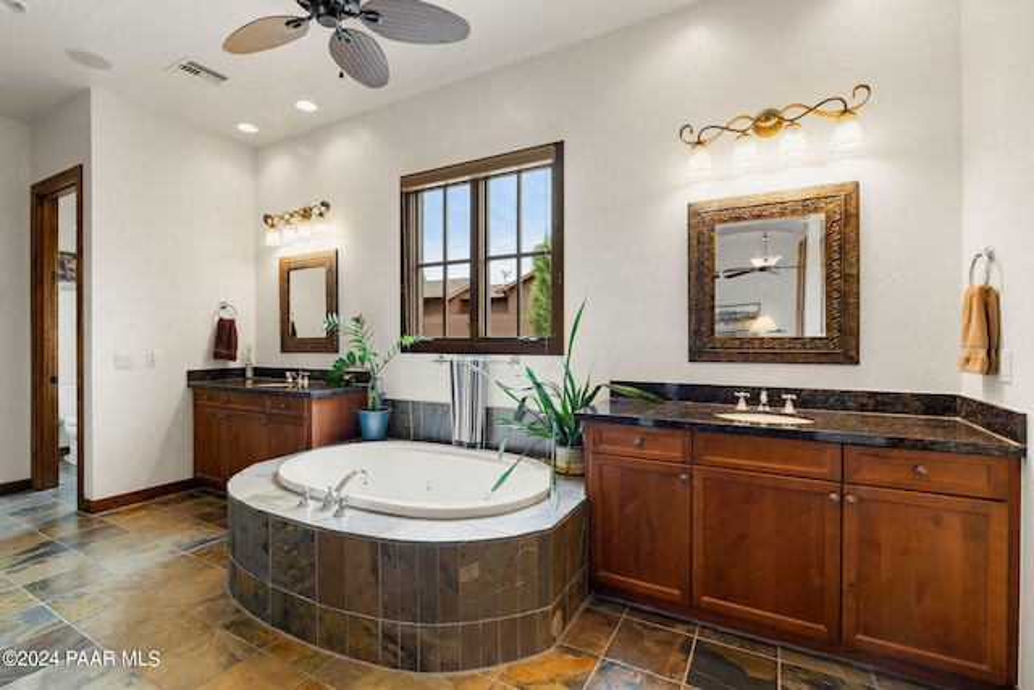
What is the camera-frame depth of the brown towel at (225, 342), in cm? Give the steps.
Edges: (227, 318), (224, 361)
Real size parallel to the image plane ~ 36.1 cm
Size in pixels = sqrt((227 - 224)**2 + (361 - 318)**2) = 43 px
Focal length ~ 490 px
Depth = focal length * real size / size in pixels = 490 * 36.1 / 43 = 411.4 cm
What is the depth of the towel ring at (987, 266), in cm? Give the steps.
Edges: (991, 246), (982, 284)
Real size parallel to the image plane ~ 14.7 cm
Size in pixels = sqrt((991 - 982)**2 + (284 - 246)**2) = 39 px
Depth = focal length * real size / size in pixels = 490 * 14.7 / 39 = 184.7 cm
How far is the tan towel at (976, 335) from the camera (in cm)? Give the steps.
Edges: (982, 284), (977, 374)
Real size parallel to the image plane ~ 32.5 cm
Size in pixels = sqrt((982 - 977)**2 + (374 - 284)**2) = 90 px
Depth = focal length * real size / size in pixels = 490 * 32.5 / 90 = 176.9 cm
